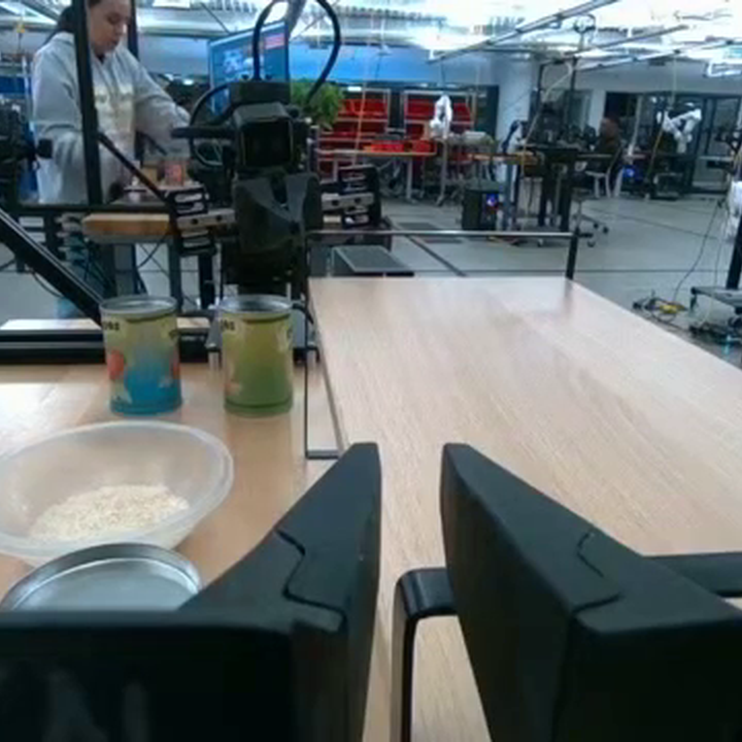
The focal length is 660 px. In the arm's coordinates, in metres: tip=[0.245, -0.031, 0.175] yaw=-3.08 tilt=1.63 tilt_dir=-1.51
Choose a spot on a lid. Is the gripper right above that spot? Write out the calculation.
Lid: at (118, 576)
Going straight down, the gripper lands at: (410, 585)
Offset right in the image ~ -0.095 m
Offset up in the image ~ 0.108 m
Image right, in the arm's axes = (cos(yaw), sin(yaw)) = (cos(-3.08), sin(-3.08)) = (-0.998, -0.062)
Image up, in the arm's axes = (-sin(yaw), cos(yaw)) = (0.062, -0.998)
Move = offset right * image right + offset up * image up = -0.095 * (-0.998, -0.062) + 0.108 * (0.062, -0.998) = (0.102, -0.102) m
Target = tip + move = (0.245, -0.031) + (0.102, -0.102) = (0.347, -0.133) m
Distance to move = sqrt(0.102**2 + (-0.102)**2) = 0.144 m
Lined up (within 0.02 m)? 0.144 >= 0.02, so no
